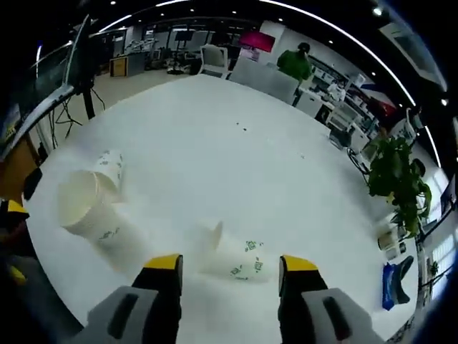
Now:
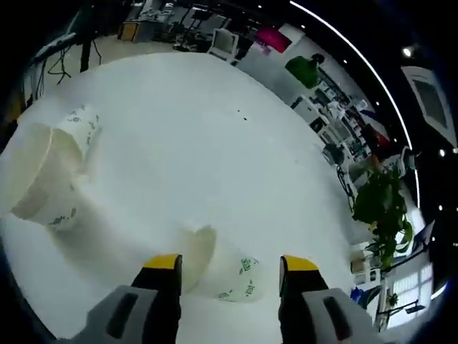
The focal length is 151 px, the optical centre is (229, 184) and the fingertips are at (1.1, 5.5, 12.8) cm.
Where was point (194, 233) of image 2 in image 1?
[212, 231]
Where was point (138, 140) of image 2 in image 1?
[158, 166]
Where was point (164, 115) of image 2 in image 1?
[175, 142]
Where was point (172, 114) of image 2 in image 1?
[181, 140]
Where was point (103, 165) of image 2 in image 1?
[134, 191]
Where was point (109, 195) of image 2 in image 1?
[142, 213]
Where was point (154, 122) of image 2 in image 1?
[168, 150]
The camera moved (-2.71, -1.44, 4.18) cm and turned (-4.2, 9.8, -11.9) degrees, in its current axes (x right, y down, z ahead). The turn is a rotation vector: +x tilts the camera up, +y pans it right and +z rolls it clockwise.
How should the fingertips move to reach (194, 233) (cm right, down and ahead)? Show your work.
Match in image 1: (212, 231)
Lens distortion: small
Corrected for the turn = (212, 231) rotated by (4.2, -9.8, 11.9) degrees = (177, 213)
Parallax in y = 213 - 233 = -20 px
Pixels from centre = 213 - 184 = 29 px
Depth = (focal length × move down - pixels from centre × move ahead) / parallax = (151 × (-1.44) - 29 × 4.18) / (-20) = (-217.44 - 121.22) / (-20) = -338.66 / (-20) = 16.9 cm
Right of the camera ≈ -4.2 cm
Down from the camera ≈ 5.8 cm
Offset = (right, down, depth) - fingertips = (-4.2, 5.8, 16.9) - (1.1, 5.5, 12.8) = (-5.3, 0.3, 4.1) cm
Between the fingers? no
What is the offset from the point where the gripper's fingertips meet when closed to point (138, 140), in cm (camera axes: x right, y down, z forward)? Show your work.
Match in image 1: (158, 166)
Lens distortion: too large to triangulate
Depth by eye ≈ 19.5 cm
Right of the camera ≈ -14.1 cm
Down from the camera ≈ -6.9 cm
Offset = (right, down, depth) - fingertips = (-14.1, -6.9, 19.5) - (1.1, 5.5, 12.8) = (-15.2, -12.4, 6.7) cm
Between the fingers? no
